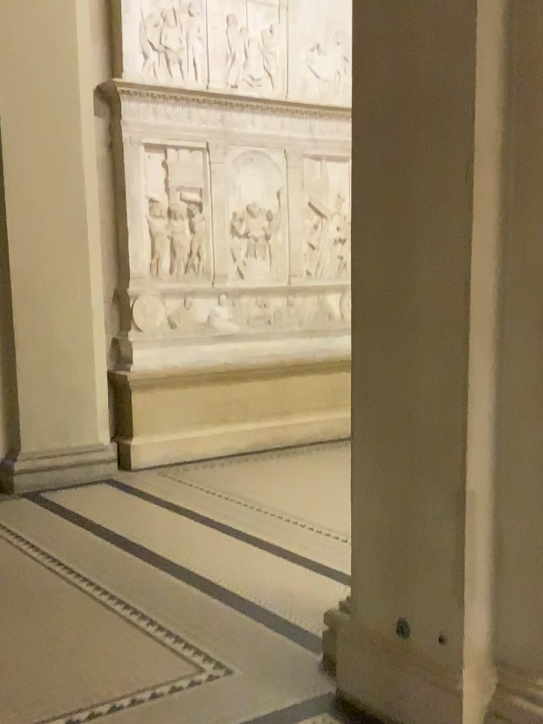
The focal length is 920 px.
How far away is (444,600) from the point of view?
286cm

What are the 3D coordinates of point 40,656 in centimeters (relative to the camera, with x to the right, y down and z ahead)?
(-91, 115, 356)

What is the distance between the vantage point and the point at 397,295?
2966 mm

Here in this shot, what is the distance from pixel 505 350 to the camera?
111 inches

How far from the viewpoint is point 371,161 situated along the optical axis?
2994 mm

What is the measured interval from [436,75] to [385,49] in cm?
27

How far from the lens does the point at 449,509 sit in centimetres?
283

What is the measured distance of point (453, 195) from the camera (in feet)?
8.93

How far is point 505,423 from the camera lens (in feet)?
9.36

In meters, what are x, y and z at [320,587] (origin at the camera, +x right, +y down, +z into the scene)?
(0.23, 1.08, 4.35)

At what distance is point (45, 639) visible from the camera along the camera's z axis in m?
3.73

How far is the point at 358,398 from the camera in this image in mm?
3140

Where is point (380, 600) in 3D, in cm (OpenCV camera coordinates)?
(37, 82, 311)
